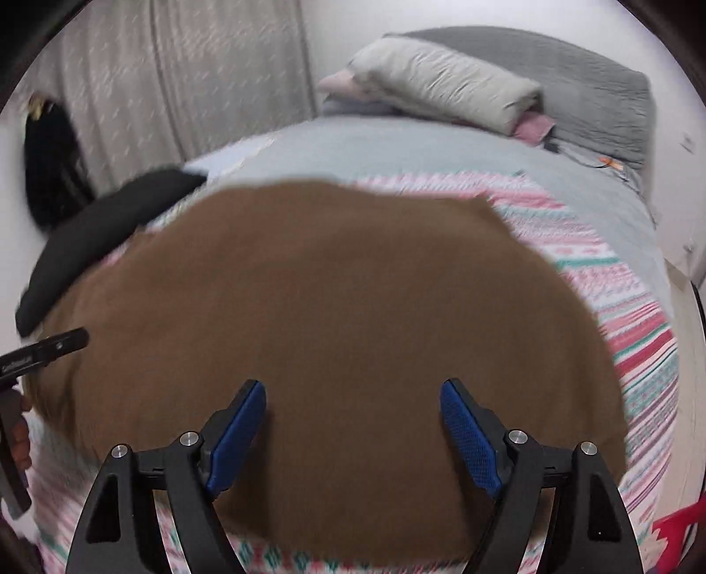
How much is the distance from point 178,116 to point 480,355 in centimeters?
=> 255.0
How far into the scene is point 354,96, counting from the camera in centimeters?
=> 112.0
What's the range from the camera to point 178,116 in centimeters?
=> 150.0
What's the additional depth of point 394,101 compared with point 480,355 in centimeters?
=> 88.5
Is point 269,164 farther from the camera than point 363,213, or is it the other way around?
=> point 269,164
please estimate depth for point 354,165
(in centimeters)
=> 51.6
